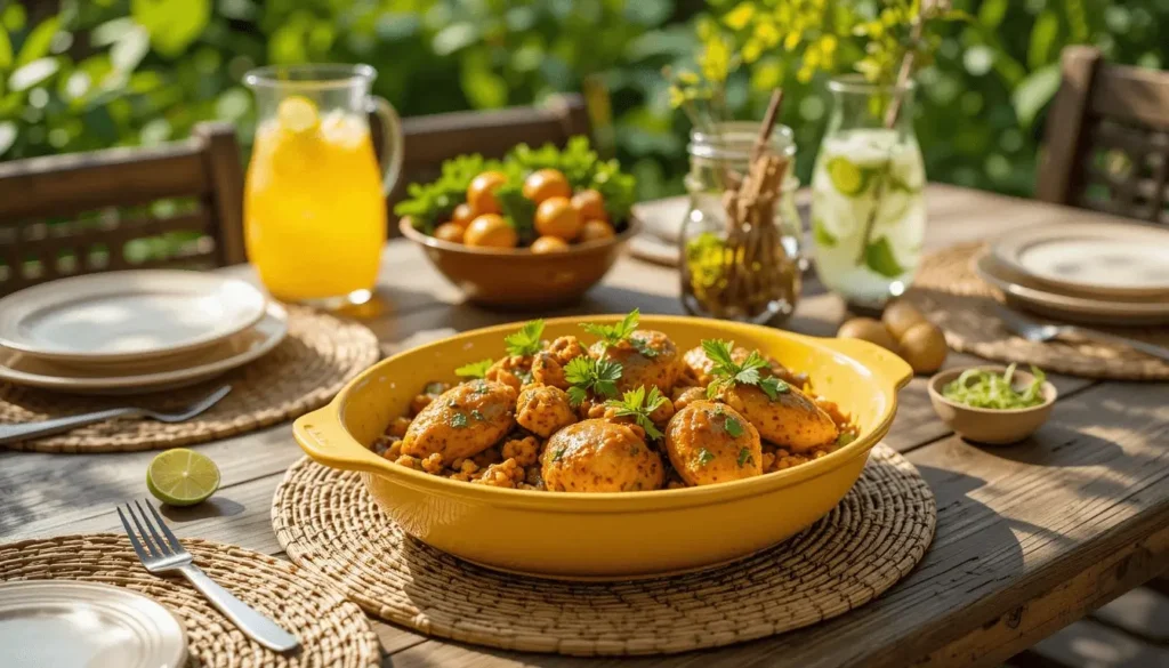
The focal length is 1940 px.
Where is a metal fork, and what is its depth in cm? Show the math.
Pixel: (195, 576)
Opposite edges: (118, 510), (287, 651)
Size in pixels = sqrt((287 - 118)^2 + (651 - 510)^2) = 220 px
Physical size: about 13.3 cm
Distance = focal length * physical size / size in pixels = 1940 * 13.3 / 220 = 117.3 cm
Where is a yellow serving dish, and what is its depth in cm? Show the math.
Pixel: (606, 517)
Opposite edges: (312, 457), (887, 428)
Size in pixels = sqrt((887 - 312)^2 + (457 - 428)^2) = 576 px
Physical size: about 34.9 cm
Distance = focal length * physical size / size in pixels = 1940 * 34.9 / 576 = 117.5 cm
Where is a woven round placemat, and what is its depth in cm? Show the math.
Pixel: (610, 610)
Opposite edges: (291, 558), (922, 554)
Size in pixels = sqrt((922 - 291)^2 + (558 - 554)^2) = 631 px
Physical size: about 38.9 cm
Distance = focal length * physical size / size in pixels = 1940 * 38.9 / 631 = 119.6 cm
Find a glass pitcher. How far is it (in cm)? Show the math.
Pixel: (319, 182)
Opposite edges: (315, 303), (321, 64)
Size in pixels = sqrt((321 - 315)^2 + (303 - 64)^2) = 239 px
Physical size: about 20.9 cm
Distance = focal length * physical size / size in pixels = 1940 * 20.9 / 239 = 169.6 cm
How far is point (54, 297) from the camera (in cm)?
161.2
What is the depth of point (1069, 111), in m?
2.28
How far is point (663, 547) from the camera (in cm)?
115.8
